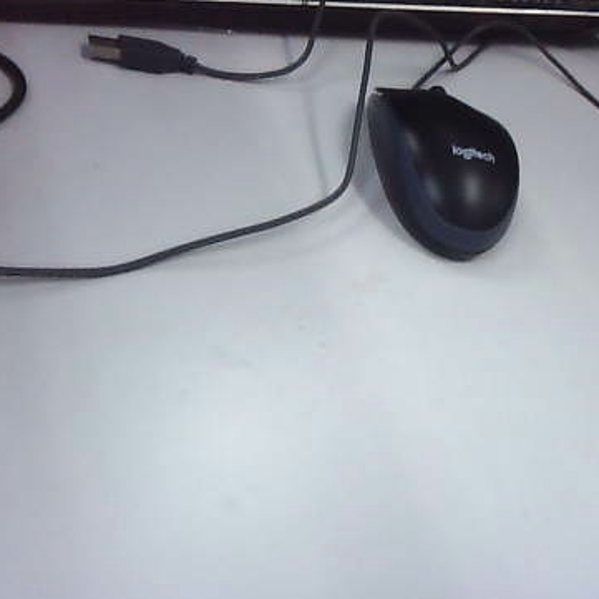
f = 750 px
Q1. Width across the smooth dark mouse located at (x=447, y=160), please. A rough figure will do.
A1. 0.06 metres

